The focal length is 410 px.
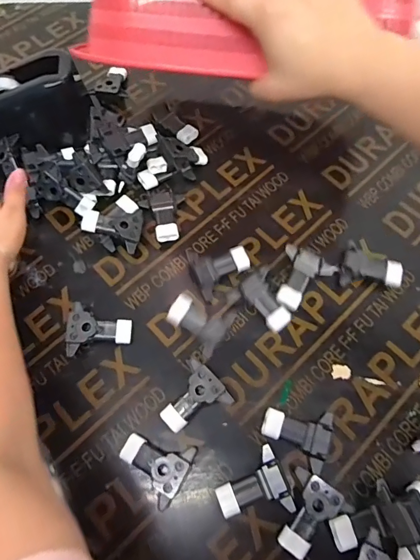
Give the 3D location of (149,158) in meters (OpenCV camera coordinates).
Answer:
(-0.075, -0.152, 0.505)

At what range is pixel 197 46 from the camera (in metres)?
0.350

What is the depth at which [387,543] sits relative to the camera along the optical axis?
1.131 feet

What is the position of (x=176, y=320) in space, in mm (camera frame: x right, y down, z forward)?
(-35, 43, 429)

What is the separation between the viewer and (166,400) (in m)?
0.418

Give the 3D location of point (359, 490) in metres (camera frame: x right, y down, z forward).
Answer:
(0.142, 0.199, 0.384)

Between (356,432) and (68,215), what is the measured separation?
40.9 cm

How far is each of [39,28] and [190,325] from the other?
1.818 feet

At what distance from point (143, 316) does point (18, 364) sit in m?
0.153

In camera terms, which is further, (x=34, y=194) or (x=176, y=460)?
(x=34, y=194)

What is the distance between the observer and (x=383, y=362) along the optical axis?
432mm

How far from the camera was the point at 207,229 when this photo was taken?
1.636 feet

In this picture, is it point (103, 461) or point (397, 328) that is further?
point (397, 328)

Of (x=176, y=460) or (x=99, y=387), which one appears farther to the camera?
(x=99, y=387)

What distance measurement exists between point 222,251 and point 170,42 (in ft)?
0.732

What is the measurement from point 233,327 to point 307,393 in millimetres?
104

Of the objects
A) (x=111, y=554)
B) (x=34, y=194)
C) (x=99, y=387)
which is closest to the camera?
(x=111, y=554)

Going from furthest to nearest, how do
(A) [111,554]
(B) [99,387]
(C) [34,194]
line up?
(C) [34,194]
(B) [99,387]
(A) [111,554]

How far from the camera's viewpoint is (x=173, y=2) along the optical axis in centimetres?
34.0

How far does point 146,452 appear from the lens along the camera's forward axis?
38.1 cm

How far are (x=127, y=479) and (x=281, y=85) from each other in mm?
375

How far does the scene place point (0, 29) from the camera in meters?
0.652

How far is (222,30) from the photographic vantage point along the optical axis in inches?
13.23
